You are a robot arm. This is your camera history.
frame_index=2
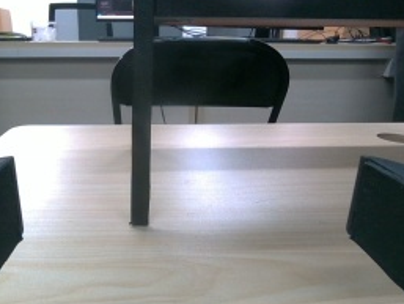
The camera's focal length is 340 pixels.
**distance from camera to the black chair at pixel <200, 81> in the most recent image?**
about 78.3 centimetres

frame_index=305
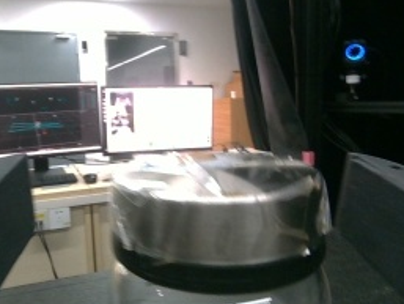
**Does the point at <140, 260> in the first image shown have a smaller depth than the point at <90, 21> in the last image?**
yes

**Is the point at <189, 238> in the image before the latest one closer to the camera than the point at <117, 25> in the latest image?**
yes

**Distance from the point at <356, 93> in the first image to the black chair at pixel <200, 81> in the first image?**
about 110.3 centimetres

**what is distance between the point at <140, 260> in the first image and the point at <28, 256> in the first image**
about 8.2 centimetres

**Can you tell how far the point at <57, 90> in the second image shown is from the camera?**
about 151.5 centimetres

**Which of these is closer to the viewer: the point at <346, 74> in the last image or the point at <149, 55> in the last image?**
the point at <346, 74> in the last image

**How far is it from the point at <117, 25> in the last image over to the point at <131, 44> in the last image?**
about 22.6 centimetres

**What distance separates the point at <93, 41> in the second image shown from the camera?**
about 318.5 centimetres

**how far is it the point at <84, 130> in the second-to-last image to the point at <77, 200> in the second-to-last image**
about 27.0 centimetres

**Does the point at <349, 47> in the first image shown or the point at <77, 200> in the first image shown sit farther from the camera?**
the point at <349, 47> in the first image shown

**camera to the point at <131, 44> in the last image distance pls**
about 335.5 centimetres

